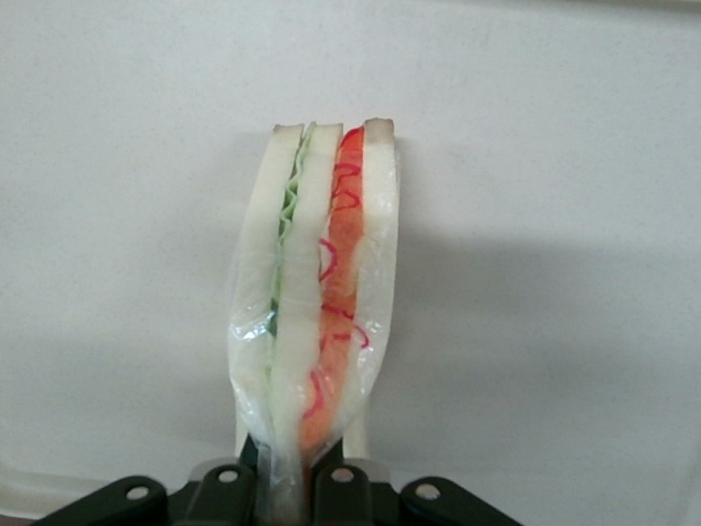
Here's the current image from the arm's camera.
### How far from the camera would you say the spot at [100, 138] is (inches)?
About 8.5 in.

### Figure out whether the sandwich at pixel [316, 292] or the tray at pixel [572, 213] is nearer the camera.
The sandwich.

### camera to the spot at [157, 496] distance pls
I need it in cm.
About 10.7 cm.

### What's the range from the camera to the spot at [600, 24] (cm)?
About 20.3 cm.

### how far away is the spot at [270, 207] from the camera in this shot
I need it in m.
About 0.151 m.

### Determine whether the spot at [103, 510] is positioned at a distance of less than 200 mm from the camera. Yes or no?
Yes.

